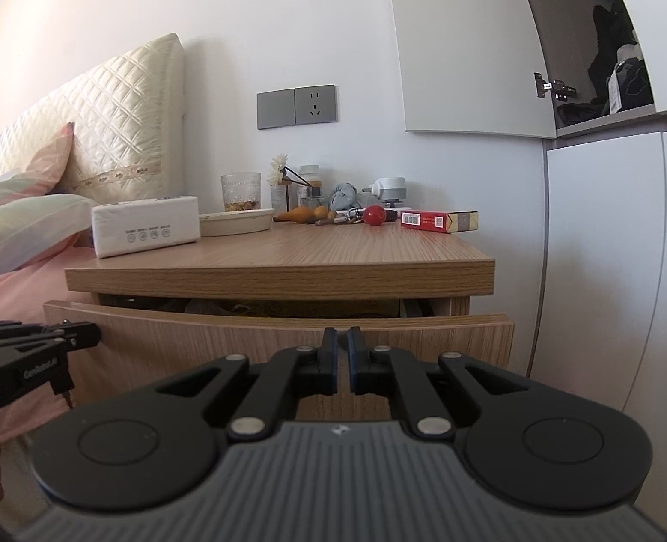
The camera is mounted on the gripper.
From where the picture was taken, the point at x=595, y=340 is about 41.6 cm away.
From where the picture was taken, the point at x=164, y=64 is about 52.4 cm away.
From where the picture was taken, the point at x=411, y=155 is about 60.7 cm away.
From where the picture was taken, the point at x=126, y=64 is about 50.0 cm away.
From where the picture was taken, the point at x=201, y=25 is about 56.9 cm away.
From where the picture was taken, the point at x=495, y=70 is about 51.2 cm away.
The distance from the camera to the point at x=352, y=235 is 33.9 cm.
